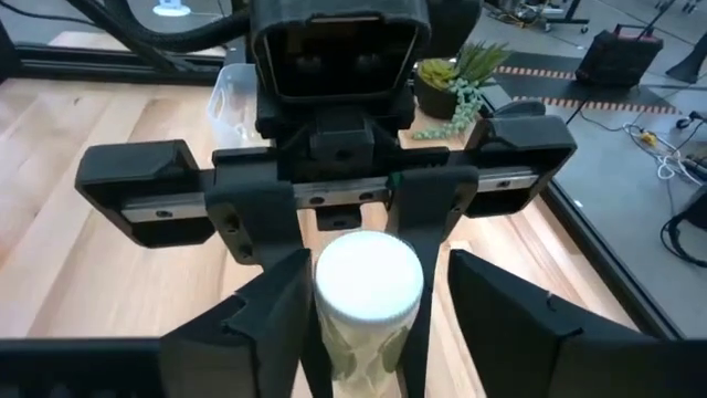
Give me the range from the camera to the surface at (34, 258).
About 32.0 cm from the camera.
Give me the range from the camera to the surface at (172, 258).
About 33.7 cm from the camera.
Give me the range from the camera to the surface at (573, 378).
About 5.6 cm from the camera.
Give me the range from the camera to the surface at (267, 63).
About 11.5 cm from the camera.
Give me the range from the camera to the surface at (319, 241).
About 37.2 cm from the camera.
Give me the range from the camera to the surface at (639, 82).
About 304.7 cm from the camera.
